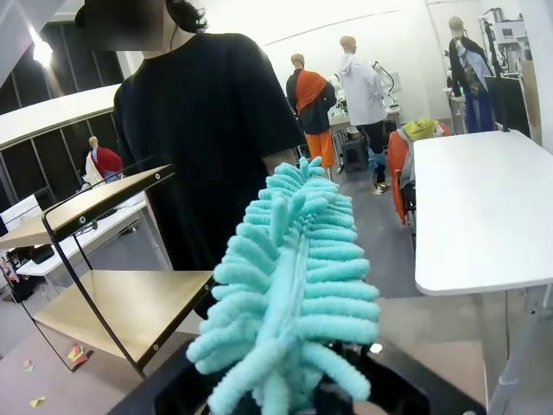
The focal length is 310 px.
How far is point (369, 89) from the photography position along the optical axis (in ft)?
8.755

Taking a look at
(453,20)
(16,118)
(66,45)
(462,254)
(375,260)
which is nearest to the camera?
(462,254)

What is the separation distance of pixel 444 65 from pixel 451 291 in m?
6.081

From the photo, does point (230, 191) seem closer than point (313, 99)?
Yes

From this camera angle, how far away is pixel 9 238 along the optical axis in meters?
0.358

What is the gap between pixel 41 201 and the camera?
16.599 ft

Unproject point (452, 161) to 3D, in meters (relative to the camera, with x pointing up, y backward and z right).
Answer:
(0.213, -1.045, 0.669)

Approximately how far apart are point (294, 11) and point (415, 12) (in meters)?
2.290

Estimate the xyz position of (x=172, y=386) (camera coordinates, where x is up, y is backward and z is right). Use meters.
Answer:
(-0.053, -0.084, -0.033)

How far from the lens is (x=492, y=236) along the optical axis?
0.577 m

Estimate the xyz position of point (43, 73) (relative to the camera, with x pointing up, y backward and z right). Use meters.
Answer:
(2.919, -4.513, -4.733)

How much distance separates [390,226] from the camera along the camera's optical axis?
243.5 centimetres

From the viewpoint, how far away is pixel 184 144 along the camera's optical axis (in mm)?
605

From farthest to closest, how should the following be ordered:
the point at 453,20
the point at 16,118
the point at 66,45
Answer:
the point at 66,45, the point at 16,118, the point at 453,20

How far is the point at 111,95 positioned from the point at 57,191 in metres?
2.472

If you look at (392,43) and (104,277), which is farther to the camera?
(392,43)

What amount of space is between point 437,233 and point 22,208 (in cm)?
548.1

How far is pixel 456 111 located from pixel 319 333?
4412mm

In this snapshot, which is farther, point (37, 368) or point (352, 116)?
point (352, 116)

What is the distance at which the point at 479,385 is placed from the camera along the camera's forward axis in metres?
0.305

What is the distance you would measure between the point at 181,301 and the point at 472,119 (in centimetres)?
333.2

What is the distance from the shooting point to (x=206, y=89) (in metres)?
0.568

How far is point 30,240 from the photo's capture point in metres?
0.298
